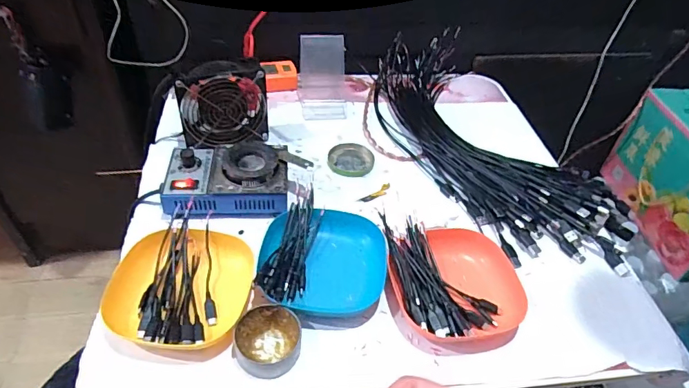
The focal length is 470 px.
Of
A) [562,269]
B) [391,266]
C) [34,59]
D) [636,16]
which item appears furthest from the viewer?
[636,16]

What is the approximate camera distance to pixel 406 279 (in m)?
0.500

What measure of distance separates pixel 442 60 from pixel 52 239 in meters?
0.953

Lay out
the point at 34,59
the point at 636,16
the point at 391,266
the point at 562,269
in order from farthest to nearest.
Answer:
the point at 636,16, the point at 34,59, the point at 562,269, the point at 391,266

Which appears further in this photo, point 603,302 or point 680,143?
point 680,143

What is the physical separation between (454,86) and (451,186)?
10.58 inches

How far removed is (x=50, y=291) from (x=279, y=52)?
30.14 inches

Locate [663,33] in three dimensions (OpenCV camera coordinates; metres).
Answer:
(0.596, -0.300, 0.870)

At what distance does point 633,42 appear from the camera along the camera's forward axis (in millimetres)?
872

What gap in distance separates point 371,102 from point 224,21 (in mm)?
272

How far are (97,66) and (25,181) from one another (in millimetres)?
349

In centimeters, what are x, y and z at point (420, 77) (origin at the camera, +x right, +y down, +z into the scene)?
(13.6, -20.7, 82.9)

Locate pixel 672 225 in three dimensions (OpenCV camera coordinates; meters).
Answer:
(0.650, 0.062, 0.921)

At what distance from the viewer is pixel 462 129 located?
3.737ft

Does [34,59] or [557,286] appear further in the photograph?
[34,59]

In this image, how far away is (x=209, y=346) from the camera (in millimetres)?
453

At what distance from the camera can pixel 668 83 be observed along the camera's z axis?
95.1 cm

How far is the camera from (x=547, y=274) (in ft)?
1.808

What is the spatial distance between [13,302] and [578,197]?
111.9cm

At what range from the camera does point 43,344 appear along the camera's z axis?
1004mm

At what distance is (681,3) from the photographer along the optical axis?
0.827 m

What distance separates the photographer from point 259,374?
1.448 feet

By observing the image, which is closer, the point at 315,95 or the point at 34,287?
the point at 315,95
